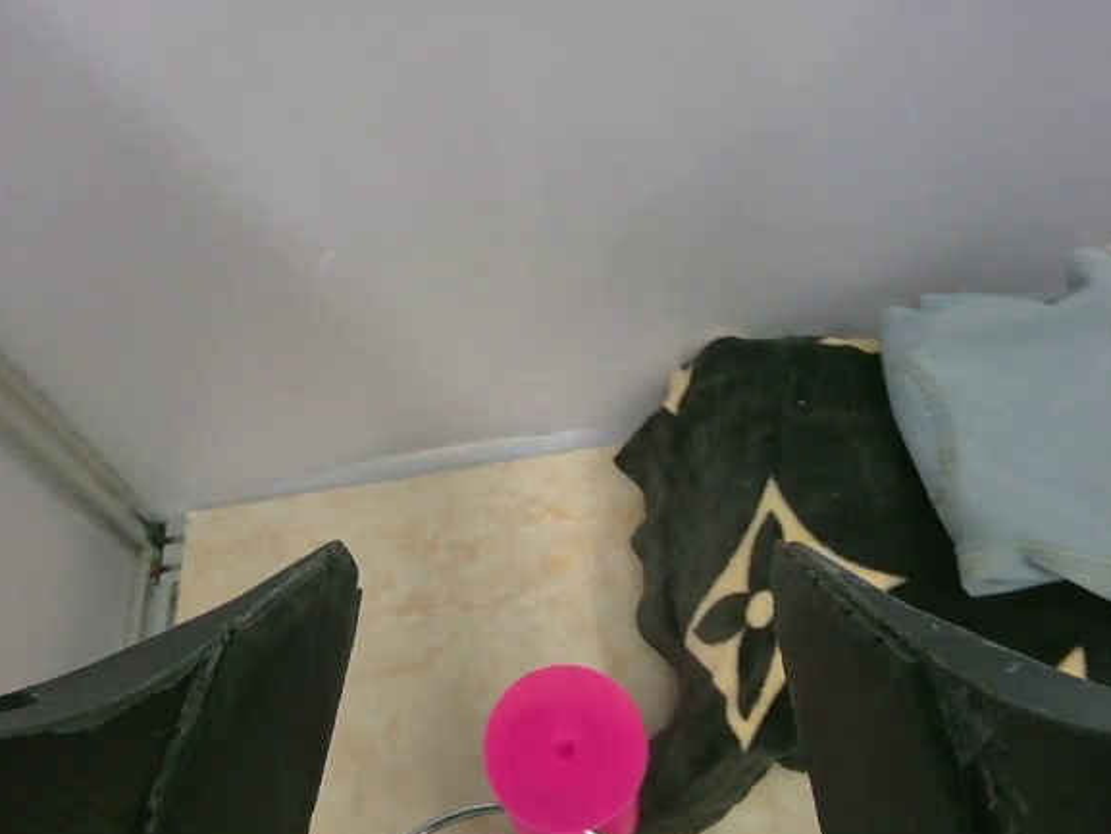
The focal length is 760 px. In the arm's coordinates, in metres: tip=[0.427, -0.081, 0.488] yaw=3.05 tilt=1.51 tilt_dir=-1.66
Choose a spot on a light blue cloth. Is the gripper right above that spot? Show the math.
Light blue cloth: pixel (1027, 399)
Spot straight below the gripper: (590, 809)
Offset right in the picture ≈ 0.272 m
Offset up in the picture ≈ 0.237 m
Picture right, in the arm's axes = (cos(yaw), sin(yaw)) = (cos(3.05), sin(3.05)) = (-0.996, 0.091)
Picture up, in the arm's axes = (-sin(yaw), cos(yaw)) = (-0.091, -0.996)
Move = offset right · picture right + offset up · picture up = 0.272 · (-0.996, 0.091) + 0.237 · (-0.091, -0.996) = (-0.292, -0.211) m
Target = tip + move = (0.427, -0.081) + (-0.292, -0.211) = (0.135, -0.292) m
Length of the move = √((-0.292)² + (-0.211)²) = 0.360 m
Lined up (within 0.02 m)? 0.360 ≥ 0.02, so no
